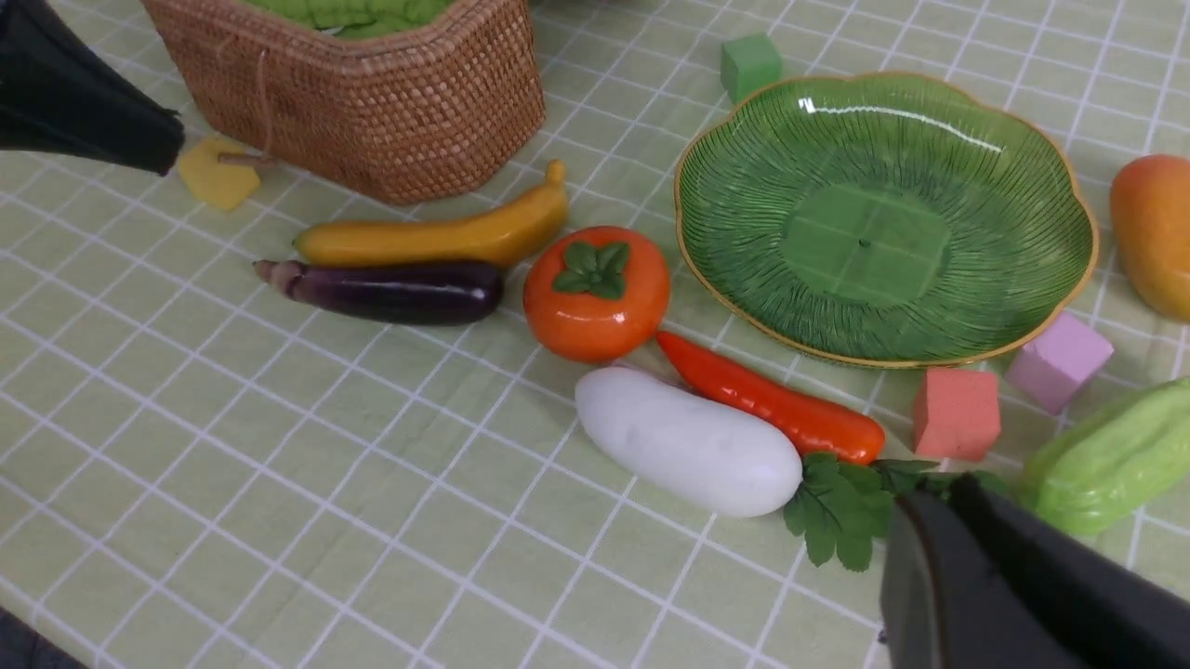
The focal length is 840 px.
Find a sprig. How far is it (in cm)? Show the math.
Position in the image: (836, 506)
Endpoints: (865, 569), (874, 461)
Apparent size = sqrt((874 - 865)^2 + (569 - 461)^2) = 108 px
Real size: about 5.4 cm
Distance from the camera = focal length * real size / apparent size = 840 * 5.4 / 108 = 42.0 cm
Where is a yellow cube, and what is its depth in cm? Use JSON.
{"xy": [216, 174], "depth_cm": 59.4}
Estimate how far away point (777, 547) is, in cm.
43.7
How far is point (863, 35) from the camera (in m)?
0.681
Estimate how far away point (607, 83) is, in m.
0.671
